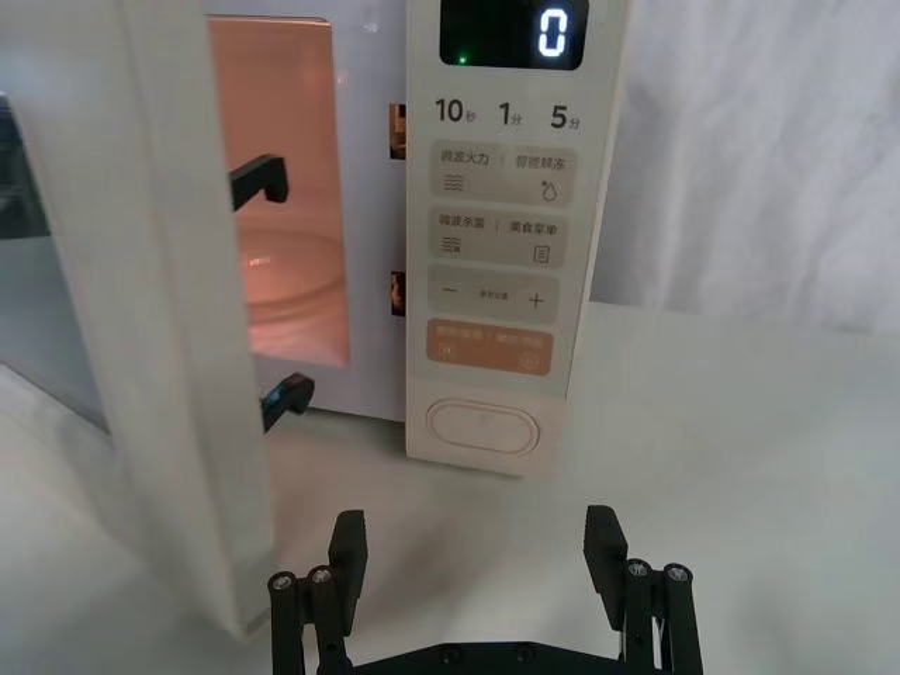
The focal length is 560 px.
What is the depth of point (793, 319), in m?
0.571
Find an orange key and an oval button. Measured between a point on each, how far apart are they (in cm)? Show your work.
Orange key: pixel (490, 343), depth ≈ 25.7 cm
Oval button: pixel (483, 426), depth ≈ 27.9 cm
Gap in the image plane ≈ 4.2 cm
Depth gap = 27.9 - 25.7 = 2.2 cm
Straight-line distance = √(gap in the image plane² + depth gap²) = √(4.2² + 2.2²) = 4.7 cm
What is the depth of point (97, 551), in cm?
25.3
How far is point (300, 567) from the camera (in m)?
0.250
